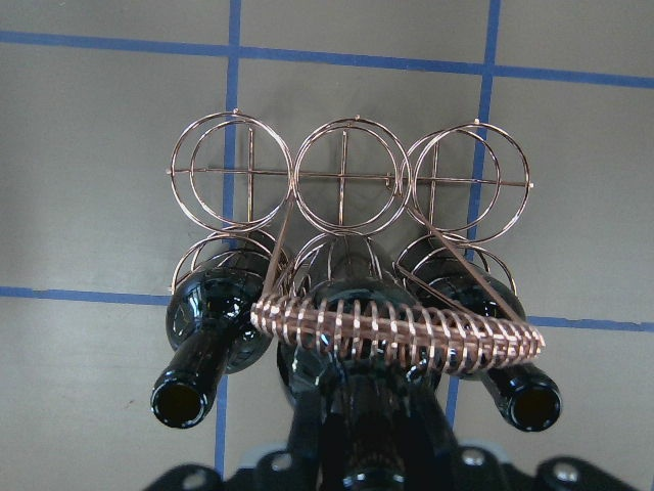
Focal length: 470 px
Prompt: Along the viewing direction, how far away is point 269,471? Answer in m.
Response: 0.109 metres.

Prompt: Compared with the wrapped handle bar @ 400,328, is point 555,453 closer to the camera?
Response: No.

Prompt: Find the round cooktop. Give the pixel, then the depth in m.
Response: This photo doesn't show any round cooktop.

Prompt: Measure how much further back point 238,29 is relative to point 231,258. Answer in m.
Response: 0.077 metres.

